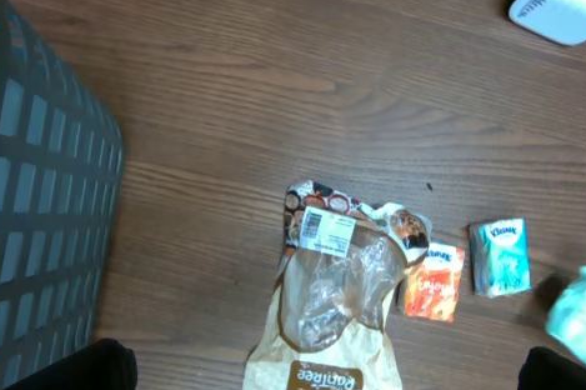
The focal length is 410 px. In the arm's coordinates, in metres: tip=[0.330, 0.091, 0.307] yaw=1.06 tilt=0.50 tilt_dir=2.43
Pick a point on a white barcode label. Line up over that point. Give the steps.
White barcode label: pixel (326, 230)
Spot straight below the gripper: (290, 267)
Error right in the picture ≈ 0.033 m
Error up in the picture ≈ 0.035 m
Picture right, in the arm's axes = (cos(yaw), sin(yaw)) = (cos(1.06), sin(1.06)) = (0.489, 0.872)
Picture up, in the arm's axes = (-sin(yaw), cos(yaw)) = (-0.872, 0.489)
Move = error right × picture right + error up × picture up = 0.033 × (0.489, 0.872) + 0.035 × (-0.872, 0.489) = (-0.014, 0.046) m
Target = tip + move = (0.330, 0.091) + (-0.014, 0.046) = (0.316, 0.137) m
Distance to move = √((-0.014)² + 0.046²) = 0.048 m
Lined up to begin with (within 0.02 m)? 0.048 ≥ 0.02, so no
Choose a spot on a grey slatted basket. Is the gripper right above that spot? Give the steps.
Grey slatted basket: pixel (24, 155)
Spot straight below the gripper: (290, 267)
Error right in the picture ≈ -0.143 m
Error up in the picture ≈ 0.070 m
Picture right, in the arm's axes = (cos(yaw), sin(yaw)) = (cos(1.06), sin(1.06)) = (0.489, 0.872)
Picture up, in the arm's axes = (-sin(yaw), cos(yaw)) = (-0.872, 0.489)
Move = error right × picture right + error up × picture up = -0.143 × (0.489, 0.872) + 0.070 × (-0.872, 0.489) = (-0.131, -0.090) m
Target = tip + move = (0.330, 0.091) + (-0.131, -0.090) = (0.199, 0.001) m
Distance to move = √((-0.131)² + (-0.090)²) = 0.159 m
Lined up (within 0.02 m)? 0.159 ≥ 0.02, so no
